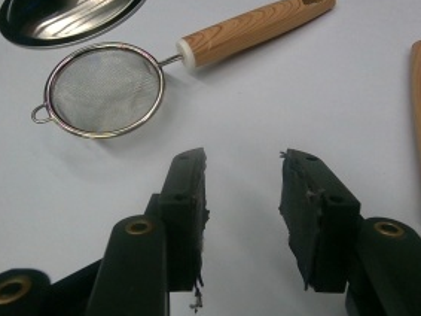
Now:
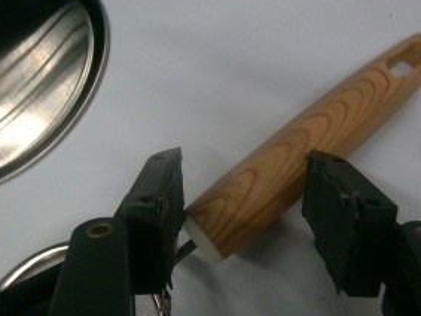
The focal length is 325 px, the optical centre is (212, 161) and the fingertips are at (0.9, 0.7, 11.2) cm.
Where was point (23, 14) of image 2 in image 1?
out of view
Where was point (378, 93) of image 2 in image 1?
[292, 9]
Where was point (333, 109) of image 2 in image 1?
[268, 10]
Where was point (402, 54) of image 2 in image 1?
out of view
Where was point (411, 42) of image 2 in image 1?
out of view
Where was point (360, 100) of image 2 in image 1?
[282, 9]
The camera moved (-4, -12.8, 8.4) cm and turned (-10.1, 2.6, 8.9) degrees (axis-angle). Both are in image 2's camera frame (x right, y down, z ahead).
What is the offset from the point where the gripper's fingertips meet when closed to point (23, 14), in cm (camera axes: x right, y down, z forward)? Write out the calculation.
Match in image 1: out of view, so can't triangulate
Estimated depth ≈ 18.1 cm
Right of the camera ≈ -10.7 cm
Down from the camera ≈ -8.3 cm
From the fingertips = (right, down, depth) - fingertips = (-10.7, -8.3, 18.1) - (0.9, 0.7, 11.2) = (-11.6, -9.0, 6.9) cm
Would the fingertips close on that exact spot? no
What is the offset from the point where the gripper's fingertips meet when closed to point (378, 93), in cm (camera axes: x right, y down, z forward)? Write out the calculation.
Match in image 1: (292, 9)
Lens distortion: small
Without the rotation = (292, 9) rotated by (10.1, -2.6, -8.9) degrees = (253, -77)
Parallax in y = -77 - 93 = -170 px
Pixels from centre = -77 - 161 = -238 px
Depth = (focal length × move down - pixels from centre × move ahead) / parallax = (325 × (-12.8) - (-238) × 8.4) / (-170) = (-4160 - (-1999.2)) / (-170) = -2160.8 / (-170) = 12.7 cm
Right of the camera = (x - centre x) × depth / focal length = (378 - 212) × 12.7 / 325 = 6.5 cm
Down from the camera = (y - centre y) × depth / focal length = (93 - 161) × 12.7 / 325 = -2.7 cm
From the fingertips = (right, down, depth) - fingertips = (6.5, -2.7, 12.7) - (0.9, 0.7, 11.2) = (5.6, -3.4, 1.5) cm
Would the fingertips close on that exact spot? no
